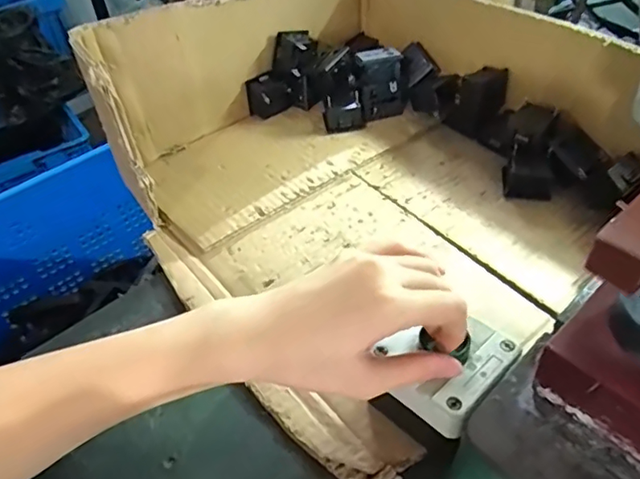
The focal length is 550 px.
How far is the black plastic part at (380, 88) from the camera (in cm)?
56.5
